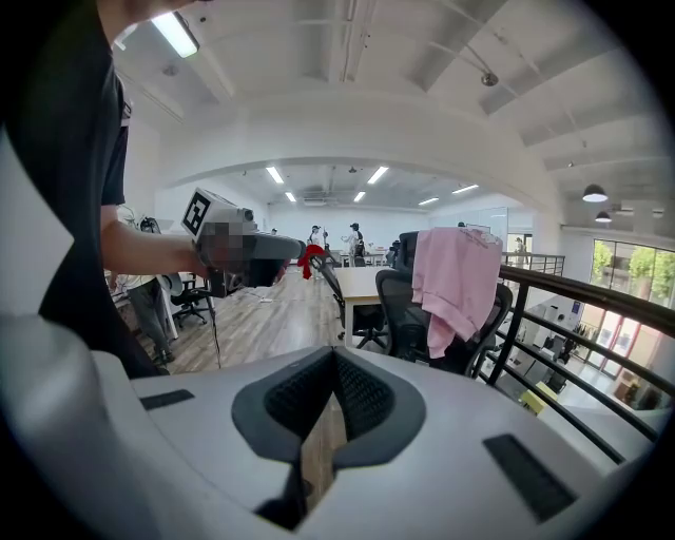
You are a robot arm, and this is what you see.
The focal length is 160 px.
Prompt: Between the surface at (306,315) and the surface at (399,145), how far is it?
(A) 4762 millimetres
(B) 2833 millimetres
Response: B

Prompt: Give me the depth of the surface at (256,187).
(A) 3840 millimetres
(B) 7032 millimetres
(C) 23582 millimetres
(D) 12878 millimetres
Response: A

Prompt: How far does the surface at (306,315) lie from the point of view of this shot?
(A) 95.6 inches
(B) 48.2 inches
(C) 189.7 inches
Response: A

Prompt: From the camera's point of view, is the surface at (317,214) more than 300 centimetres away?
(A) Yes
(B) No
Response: A

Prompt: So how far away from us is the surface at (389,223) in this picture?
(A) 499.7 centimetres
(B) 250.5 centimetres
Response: A

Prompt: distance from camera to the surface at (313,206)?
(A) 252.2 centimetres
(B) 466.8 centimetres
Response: B

